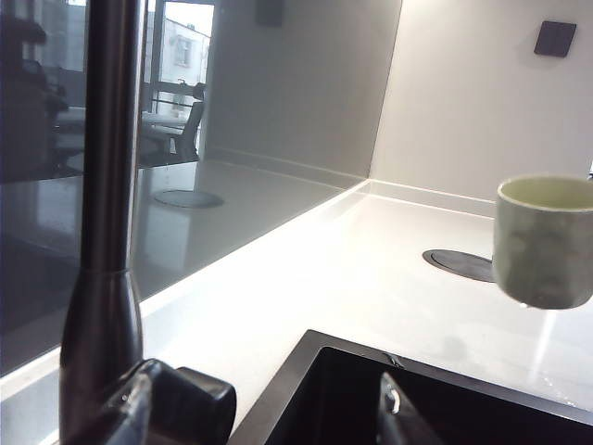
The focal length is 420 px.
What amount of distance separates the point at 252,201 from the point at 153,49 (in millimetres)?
266

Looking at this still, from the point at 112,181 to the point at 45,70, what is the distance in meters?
0.111

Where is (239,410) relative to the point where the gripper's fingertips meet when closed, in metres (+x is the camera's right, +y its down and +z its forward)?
(-0.043, 0.112, 0.244)

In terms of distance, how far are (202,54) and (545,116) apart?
1.043m

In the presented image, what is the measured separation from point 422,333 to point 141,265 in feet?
1.094

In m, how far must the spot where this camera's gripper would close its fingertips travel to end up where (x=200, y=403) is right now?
0.125

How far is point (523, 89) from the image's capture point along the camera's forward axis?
1.131 m

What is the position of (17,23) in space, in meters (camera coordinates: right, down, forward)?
(-0.158, -0.110, 0.230)

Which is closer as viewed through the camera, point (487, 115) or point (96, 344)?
point (96, 344)

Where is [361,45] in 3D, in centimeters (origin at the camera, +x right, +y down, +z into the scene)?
(12.4, -38.5, 91.6)

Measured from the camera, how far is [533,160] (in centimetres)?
116.1

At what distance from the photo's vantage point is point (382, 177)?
4.266ft

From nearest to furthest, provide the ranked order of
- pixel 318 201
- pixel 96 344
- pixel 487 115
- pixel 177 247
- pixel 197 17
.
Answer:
1. pixel 96 344
2. pixel 197 17
3. pixel 177 247
4. pixel 318 201
5. pixel 487 115

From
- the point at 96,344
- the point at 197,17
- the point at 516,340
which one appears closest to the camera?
the point at 96,344

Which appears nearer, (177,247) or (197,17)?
(197,17)

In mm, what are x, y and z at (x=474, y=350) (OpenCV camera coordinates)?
(197, 147, 489)

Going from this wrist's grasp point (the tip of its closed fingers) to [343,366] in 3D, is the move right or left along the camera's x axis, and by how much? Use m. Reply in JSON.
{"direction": "right", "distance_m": 0.050}

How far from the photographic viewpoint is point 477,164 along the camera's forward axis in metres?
1.207

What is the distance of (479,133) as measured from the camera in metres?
1.187

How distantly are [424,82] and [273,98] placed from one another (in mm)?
771

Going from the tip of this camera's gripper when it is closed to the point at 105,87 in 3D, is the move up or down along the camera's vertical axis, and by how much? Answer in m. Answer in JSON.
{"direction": "up", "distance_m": 0.097}

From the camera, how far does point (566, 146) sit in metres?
1.128

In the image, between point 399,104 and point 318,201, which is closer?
point 318,201

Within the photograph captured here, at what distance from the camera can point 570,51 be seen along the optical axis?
1078 mm

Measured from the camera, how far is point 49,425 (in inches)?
11.08

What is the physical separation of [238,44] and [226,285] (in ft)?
0.900

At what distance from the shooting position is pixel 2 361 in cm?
26.4
